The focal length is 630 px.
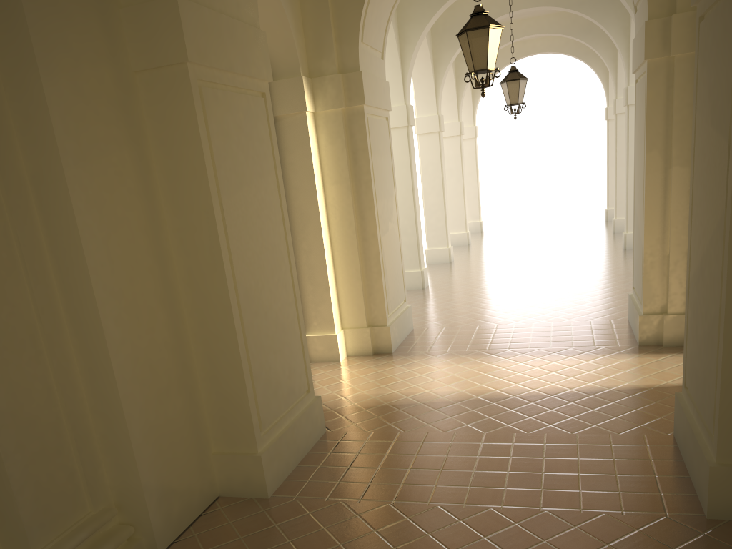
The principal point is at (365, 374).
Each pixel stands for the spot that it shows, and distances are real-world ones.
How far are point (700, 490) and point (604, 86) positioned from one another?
70.7 feet

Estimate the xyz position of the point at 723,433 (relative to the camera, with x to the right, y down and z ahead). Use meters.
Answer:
(2.49, 0.41, 4.35)

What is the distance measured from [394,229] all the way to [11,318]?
6926mm

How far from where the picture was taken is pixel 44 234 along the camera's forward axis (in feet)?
13.9

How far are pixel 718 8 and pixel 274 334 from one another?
4160 millimetres

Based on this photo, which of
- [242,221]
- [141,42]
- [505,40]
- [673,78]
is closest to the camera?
[141,42]

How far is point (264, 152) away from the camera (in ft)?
18.9

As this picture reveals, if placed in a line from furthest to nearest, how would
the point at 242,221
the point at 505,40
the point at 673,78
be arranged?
1. the point at 505,40
2. the point at 673,78
3. the point at 242,221

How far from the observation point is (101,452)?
4721mm

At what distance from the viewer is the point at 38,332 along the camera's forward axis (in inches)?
167

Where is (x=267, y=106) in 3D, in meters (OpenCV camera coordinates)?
(-0.92, -2.50, 5.84)

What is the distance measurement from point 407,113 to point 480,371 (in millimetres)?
7604

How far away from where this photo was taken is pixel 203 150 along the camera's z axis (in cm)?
478

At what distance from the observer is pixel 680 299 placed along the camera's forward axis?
8209 mm

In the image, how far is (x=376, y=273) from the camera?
9.38 metres

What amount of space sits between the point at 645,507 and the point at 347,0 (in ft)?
24.0

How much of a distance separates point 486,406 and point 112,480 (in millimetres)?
4065

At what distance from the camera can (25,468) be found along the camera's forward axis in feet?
13.5

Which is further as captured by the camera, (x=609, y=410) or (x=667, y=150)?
(x=667, y=150)

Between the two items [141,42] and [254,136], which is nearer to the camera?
[141,42]

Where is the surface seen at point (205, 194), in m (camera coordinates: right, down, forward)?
(-1.25, -1.41, 4.88)

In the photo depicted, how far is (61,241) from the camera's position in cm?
421
